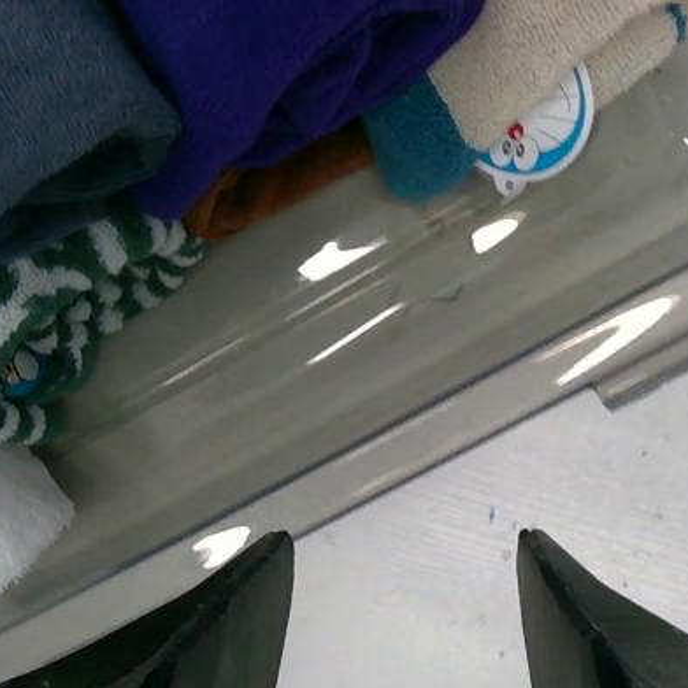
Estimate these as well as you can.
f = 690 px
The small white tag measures 0.7 inches across.
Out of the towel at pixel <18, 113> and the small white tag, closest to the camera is the towel.
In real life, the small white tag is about 1.4 inches long.
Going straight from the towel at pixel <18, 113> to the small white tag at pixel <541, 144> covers 5.1 inches.
